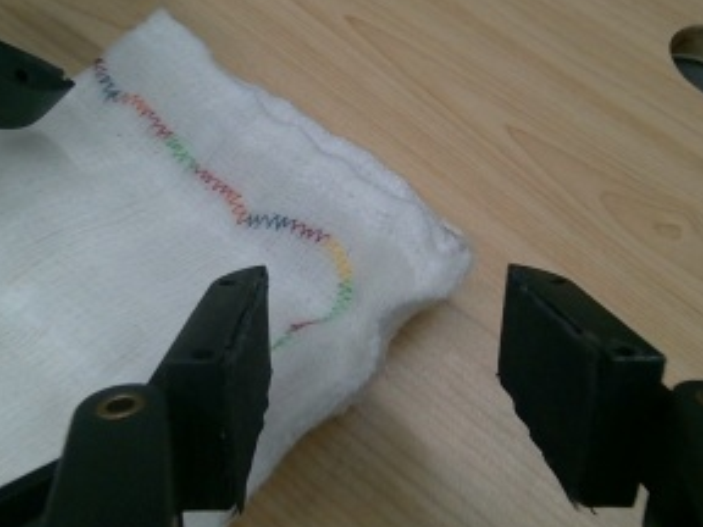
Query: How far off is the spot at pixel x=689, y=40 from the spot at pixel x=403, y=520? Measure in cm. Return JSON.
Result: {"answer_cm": 23.6}
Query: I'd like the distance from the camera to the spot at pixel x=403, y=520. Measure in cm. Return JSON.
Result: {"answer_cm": 12.4}
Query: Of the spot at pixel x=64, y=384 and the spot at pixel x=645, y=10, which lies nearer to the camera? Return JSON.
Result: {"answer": "spot at pixel x=64, y=384"}
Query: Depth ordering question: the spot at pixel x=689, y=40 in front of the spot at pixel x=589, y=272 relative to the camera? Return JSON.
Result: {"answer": false}
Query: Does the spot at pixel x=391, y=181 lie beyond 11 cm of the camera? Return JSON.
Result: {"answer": true}
